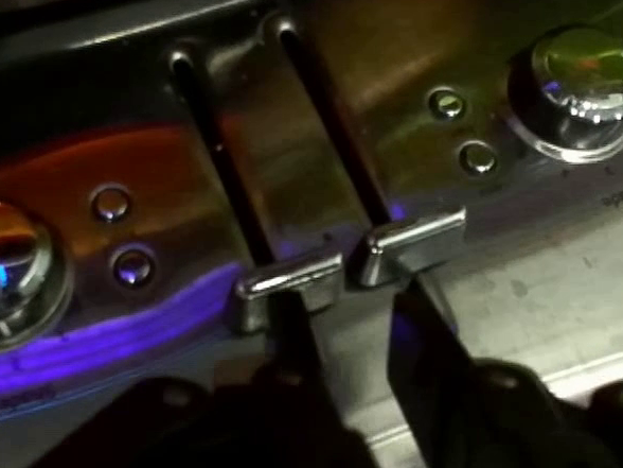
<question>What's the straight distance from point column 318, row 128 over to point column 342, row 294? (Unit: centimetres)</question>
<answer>5.0</answer>
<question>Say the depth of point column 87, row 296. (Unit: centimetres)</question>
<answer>18.4</answer>
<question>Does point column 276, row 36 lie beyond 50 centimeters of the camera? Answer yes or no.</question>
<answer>No</answer>
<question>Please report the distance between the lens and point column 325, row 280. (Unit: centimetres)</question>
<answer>18.1</answer>
